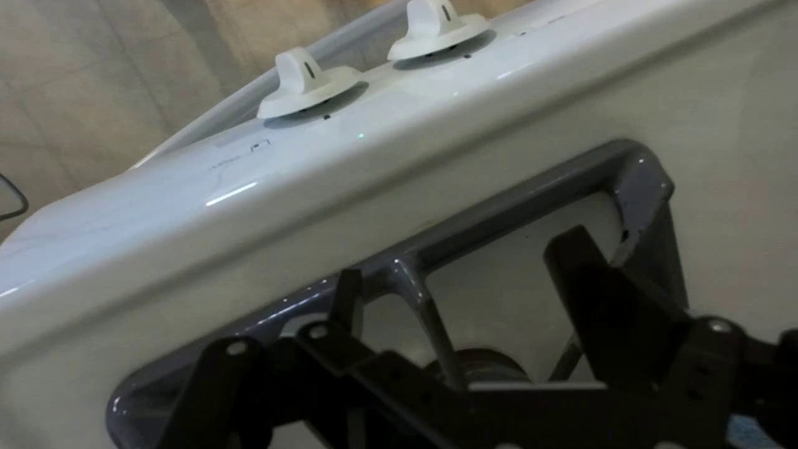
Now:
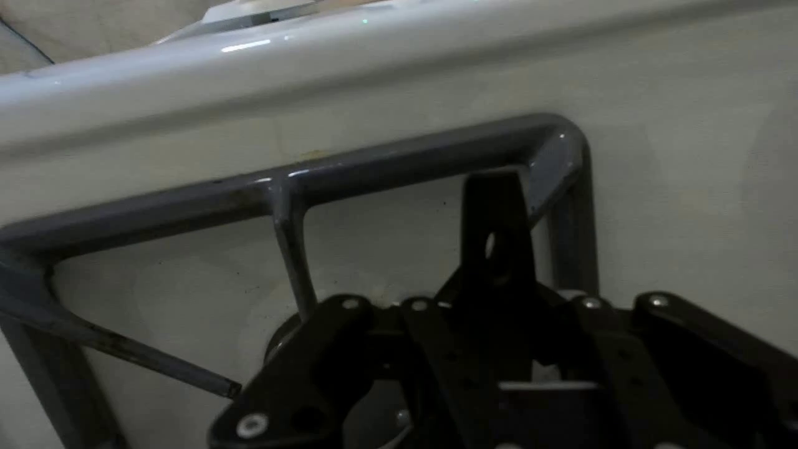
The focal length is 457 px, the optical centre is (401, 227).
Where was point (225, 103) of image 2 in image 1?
[337, 198]
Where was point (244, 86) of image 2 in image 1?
[353, 179]
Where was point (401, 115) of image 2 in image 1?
[495, 171]
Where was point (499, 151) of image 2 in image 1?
[587, 185]
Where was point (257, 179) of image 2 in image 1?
[383, 262]
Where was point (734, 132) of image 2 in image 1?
[769, 122]
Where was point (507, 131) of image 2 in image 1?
[592, 166]
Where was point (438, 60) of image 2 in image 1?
[524, 115]
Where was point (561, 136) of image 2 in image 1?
[640, 161]
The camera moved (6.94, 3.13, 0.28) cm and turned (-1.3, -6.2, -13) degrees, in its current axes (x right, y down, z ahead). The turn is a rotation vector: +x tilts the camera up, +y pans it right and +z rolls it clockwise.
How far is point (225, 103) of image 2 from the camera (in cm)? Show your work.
In image 1: (337, 198)
Lens distortion: small
Corrected for the turn = (337, 198) rotated by (1.3, 6.2, 13) degrees = (396, 180)
Disparity in x = 396 − 225 = 171 px
Pixels from centre = 396 − 401 = -5 px
Depth = (focal length × move right − pixels from centre × move ahead) ÷ disparity = (457 × 6.94 − (-5) × 0.28) ÷ 171 = (3171.58 − (-1.4)) ÷ 171 = 3172.98 ÷ 171 = 18.6 cm
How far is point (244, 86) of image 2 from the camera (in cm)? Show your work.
In image 1: (353, 179)
Lens distortion: small
Corrected for the turn = (353, 179) rotated by (1.3, 6.2, 13) degrees = (415, 165)
Disparity in x = 415 − 244 = 171 px
Pixels from centre = 415 − 401 = 14 px
Depth = (focal length × move right − pixels from centre × move ahead) ÷ disparity = (457 × 6.94 − 14 × 0.28) ÷ 171 = (3171.58 − 3.92) ÷ 171 = 3167.66 ÷ 171 = 18.5 cm
